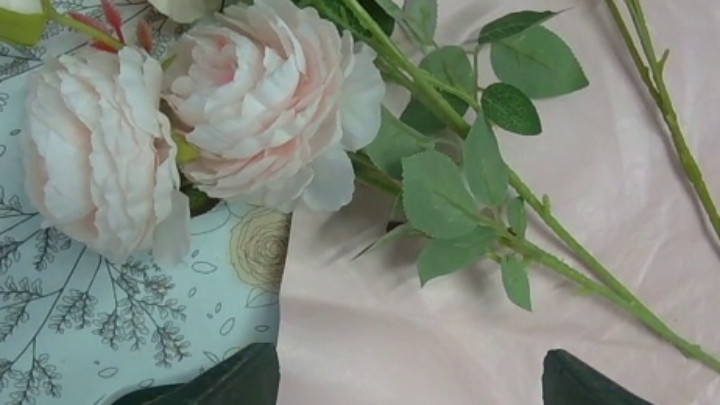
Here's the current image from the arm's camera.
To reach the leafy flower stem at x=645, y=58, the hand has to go right.
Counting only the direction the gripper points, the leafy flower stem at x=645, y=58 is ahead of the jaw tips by 23.6 centimeters.
